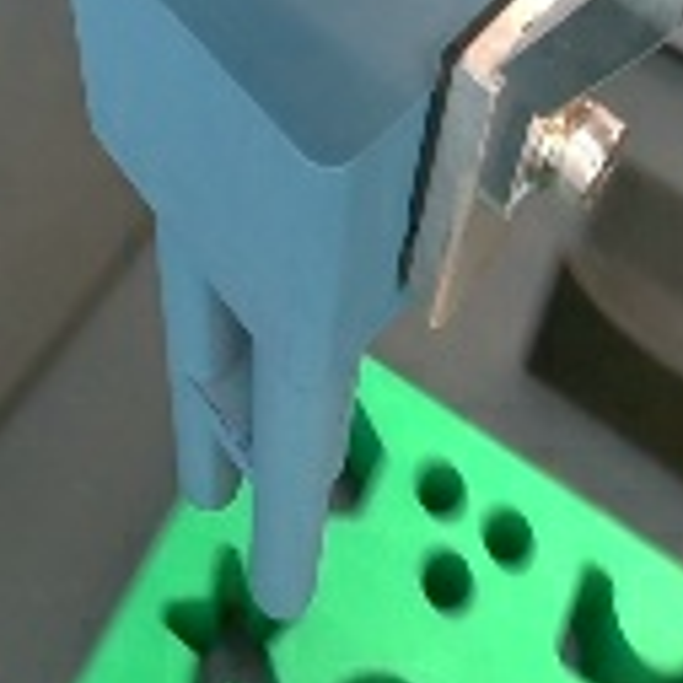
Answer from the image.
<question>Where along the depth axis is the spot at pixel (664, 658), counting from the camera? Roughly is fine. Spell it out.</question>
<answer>Thirty-six centimetres</answer>
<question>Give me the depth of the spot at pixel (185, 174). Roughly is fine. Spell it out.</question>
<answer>Fifteen centimetres</answer>
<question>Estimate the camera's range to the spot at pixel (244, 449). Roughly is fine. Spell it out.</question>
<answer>Twenty-one centimetres</answer>
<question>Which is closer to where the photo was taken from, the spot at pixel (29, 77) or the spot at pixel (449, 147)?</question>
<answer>The spot at pixel (449, 147)</answer>
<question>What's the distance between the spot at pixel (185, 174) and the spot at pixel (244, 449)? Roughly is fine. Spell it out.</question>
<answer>Seven centimetres</answer>
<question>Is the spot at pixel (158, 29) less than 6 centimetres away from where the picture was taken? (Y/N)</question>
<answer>N</answer>
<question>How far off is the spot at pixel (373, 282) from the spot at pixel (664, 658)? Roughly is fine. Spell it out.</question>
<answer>Twenty-six centimetres</answer>
